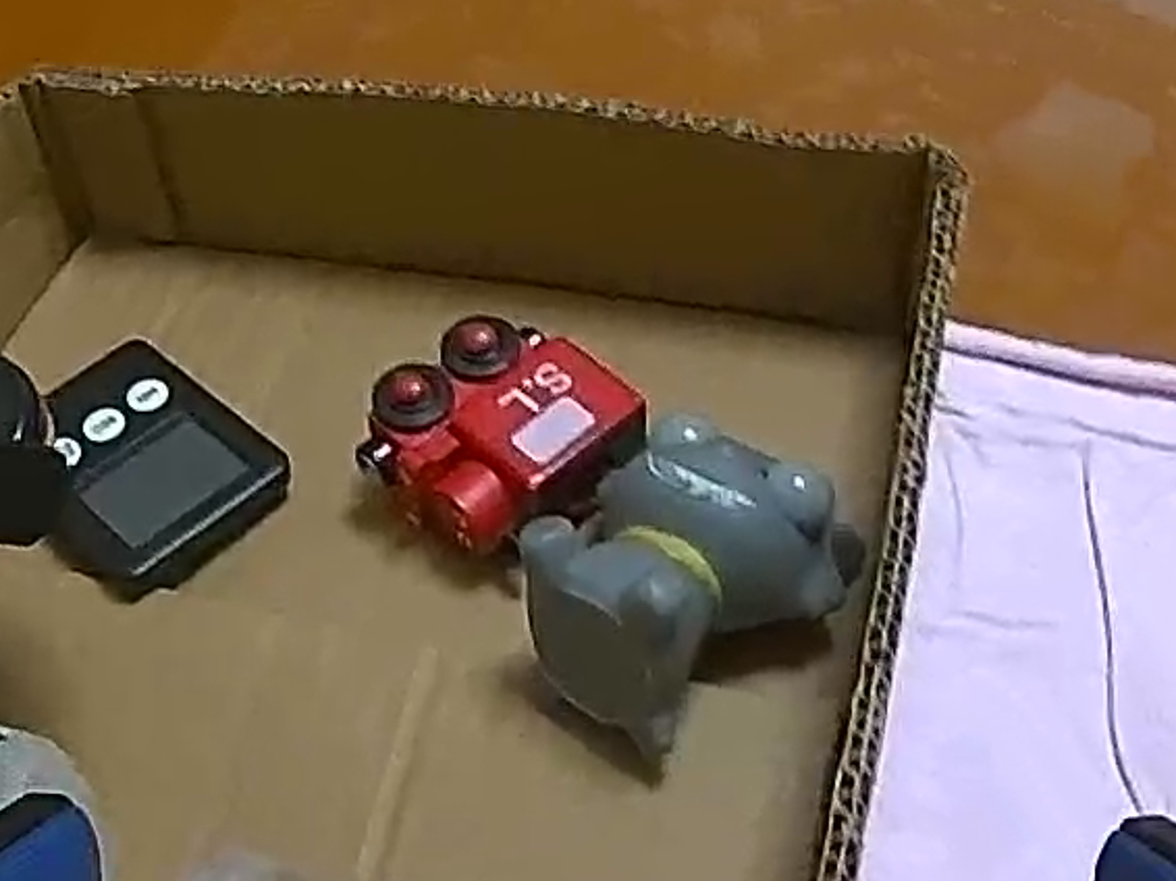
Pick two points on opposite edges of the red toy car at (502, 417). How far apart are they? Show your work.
Real span ~ 5.4 cm
Edges: (411, 516), (572, 343)
Span in the image = sqrt((572 - 411)**2 + (516 - 343)**2) = 236 px
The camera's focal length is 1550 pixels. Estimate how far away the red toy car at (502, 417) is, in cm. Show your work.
Distance = focal length * real span / span in the image = 1550 * 5.4 / 236 = 35.5 cm
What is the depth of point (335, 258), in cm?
41.7
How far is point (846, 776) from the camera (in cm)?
24.5
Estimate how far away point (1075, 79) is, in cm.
47.5
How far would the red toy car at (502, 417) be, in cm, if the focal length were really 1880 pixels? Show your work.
Distance = focal length * real span / span in the image = 1880 * 5.4 / 236 = 43.0 cm
